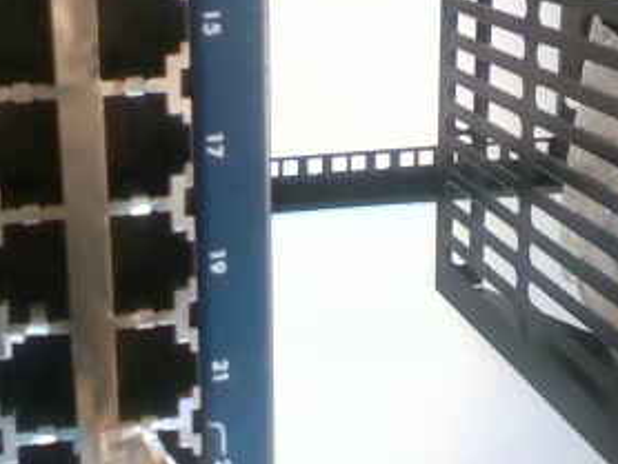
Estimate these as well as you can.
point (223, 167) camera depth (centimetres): 15.5
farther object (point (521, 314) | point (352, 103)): point (352, 103)
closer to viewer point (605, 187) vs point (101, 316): point (101, 316)
